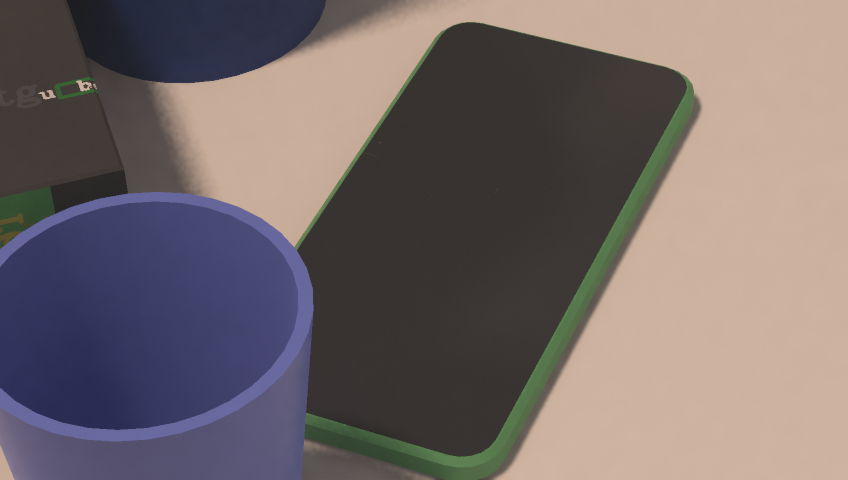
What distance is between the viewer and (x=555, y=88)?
0.677m

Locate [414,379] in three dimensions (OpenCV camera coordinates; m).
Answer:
(-0.002, 0.033, 0.601)

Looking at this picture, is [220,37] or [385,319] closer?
[385,319]

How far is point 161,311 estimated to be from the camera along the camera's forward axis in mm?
544

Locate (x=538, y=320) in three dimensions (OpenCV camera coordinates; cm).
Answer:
(2.8, 2.0, 61.3)

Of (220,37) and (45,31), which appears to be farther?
(220,37)

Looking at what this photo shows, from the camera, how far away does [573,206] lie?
2.109 ft

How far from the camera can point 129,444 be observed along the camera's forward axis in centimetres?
47.9

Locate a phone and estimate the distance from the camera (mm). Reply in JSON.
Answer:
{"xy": [476, 241], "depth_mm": 635}

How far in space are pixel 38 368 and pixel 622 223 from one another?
17.2cm

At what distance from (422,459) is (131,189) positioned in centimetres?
12.9

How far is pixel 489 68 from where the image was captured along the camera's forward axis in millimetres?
685

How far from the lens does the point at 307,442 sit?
0.598m

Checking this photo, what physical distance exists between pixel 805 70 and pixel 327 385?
17.7 centimetres

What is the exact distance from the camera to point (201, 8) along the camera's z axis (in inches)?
26.80

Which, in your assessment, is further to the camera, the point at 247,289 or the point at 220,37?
the point at 220,37

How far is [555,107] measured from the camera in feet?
2.204

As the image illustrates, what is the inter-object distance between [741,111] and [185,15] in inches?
5.99
